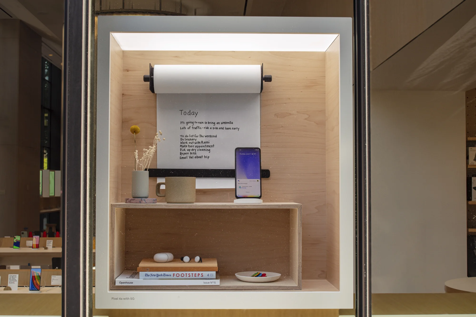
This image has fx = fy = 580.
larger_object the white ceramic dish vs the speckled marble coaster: the white ceramic dish
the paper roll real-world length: 1 foot
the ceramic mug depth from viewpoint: 6 feet
